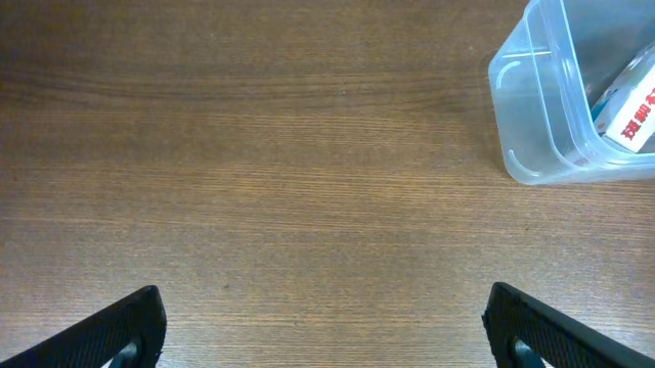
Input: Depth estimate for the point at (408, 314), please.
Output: 24.4 centimetres.
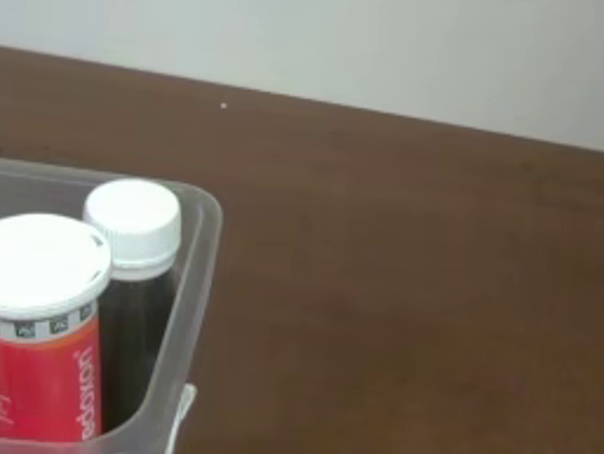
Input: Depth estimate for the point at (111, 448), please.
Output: 18.6 centimetres.
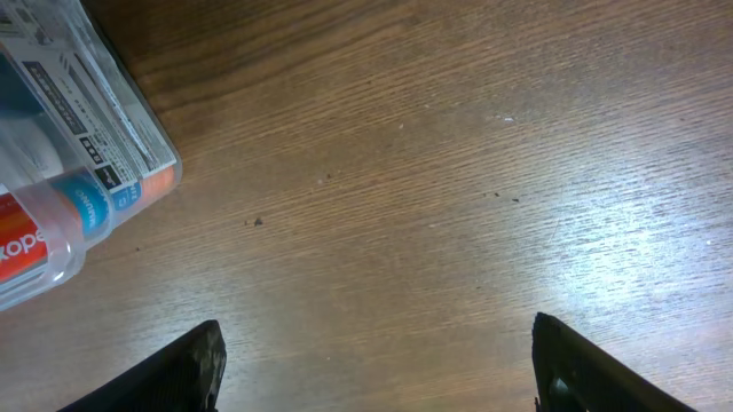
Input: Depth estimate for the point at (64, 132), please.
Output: 14.8 centimetres.
